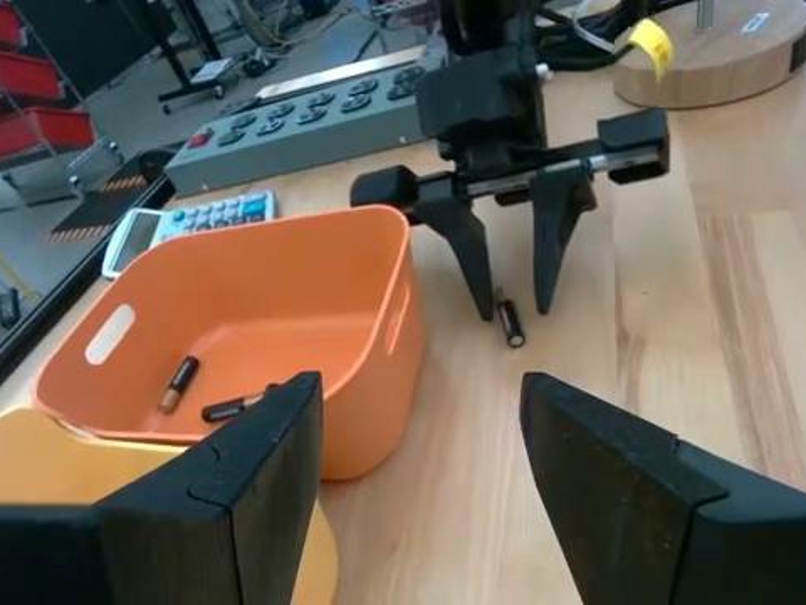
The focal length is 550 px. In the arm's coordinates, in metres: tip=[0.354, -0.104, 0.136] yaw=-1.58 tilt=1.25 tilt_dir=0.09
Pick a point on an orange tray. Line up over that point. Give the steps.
Orange tray: at (281, 296)
Where the gripper would land: below the image
Error right in the image ≈ -0.125 m
Error up in the image ≈ 0.240 m
Image right, in the arm's axes = (cos(yaw), sin(yaw)) = (cos(-1.58), sin(-1.58)) = (-0.009, -1.000)
Image up, in the arm's axes = (-sin(yaw), cos(yaw)) = (1.000, -0.009)
Move = error right * image right + error up * image up = -0.125 * (-0.009, -1.000) + 0.240 * (1.000, -0.009) = (0.241, 0.123) m
Goal = tip + move = (0.354, -0.104) + (0.241, 0.123) = (0.595, 0.019) m
Length of the move = sqrt(0.241^2 + 0.123^2) = 0.271 m
Already lined up (within 0.02 m)? 0.271 >= 0.02, so no
